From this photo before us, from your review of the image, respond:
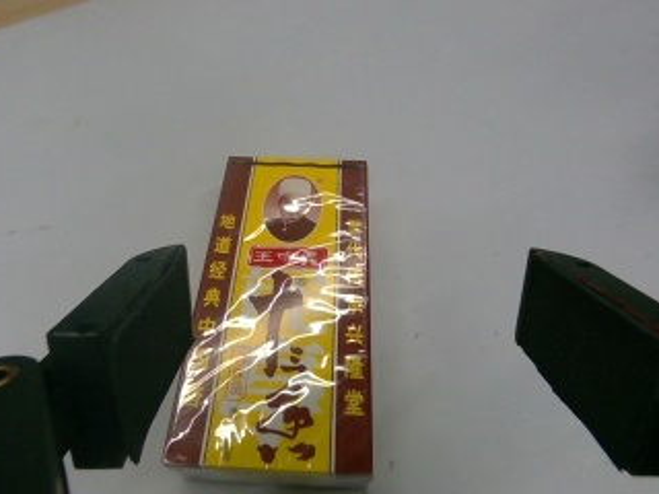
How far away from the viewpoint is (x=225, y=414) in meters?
0.13

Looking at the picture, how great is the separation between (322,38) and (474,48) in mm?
94

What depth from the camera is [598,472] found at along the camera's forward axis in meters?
0.15

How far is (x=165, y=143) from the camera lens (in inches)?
8.82

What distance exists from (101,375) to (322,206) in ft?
0.39

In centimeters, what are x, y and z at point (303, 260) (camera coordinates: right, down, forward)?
(-0.9, 0.5, 15.9)

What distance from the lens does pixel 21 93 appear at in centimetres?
24.4

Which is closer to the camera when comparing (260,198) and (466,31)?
(260,198)

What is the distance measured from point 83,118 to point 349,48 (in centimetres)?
15.9

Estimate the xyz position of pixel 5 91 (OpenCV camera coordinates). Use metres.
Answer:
(-0.184, -0.088, 0.244)

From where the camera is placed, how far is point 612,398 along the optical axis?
74 millimetres

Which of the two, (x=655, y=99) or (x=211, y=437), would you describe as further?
(x=655, y=99)

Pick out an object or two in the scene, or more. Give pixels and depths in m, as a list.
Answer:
- box (281,318): 0.146 m

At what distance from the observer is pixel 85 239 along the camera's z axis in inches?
7.46

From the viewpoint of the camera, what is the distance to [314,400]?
132 millimetres

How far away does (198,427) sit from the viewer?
0.13 metres

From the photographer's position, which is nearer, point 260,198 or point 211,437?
point 211,437
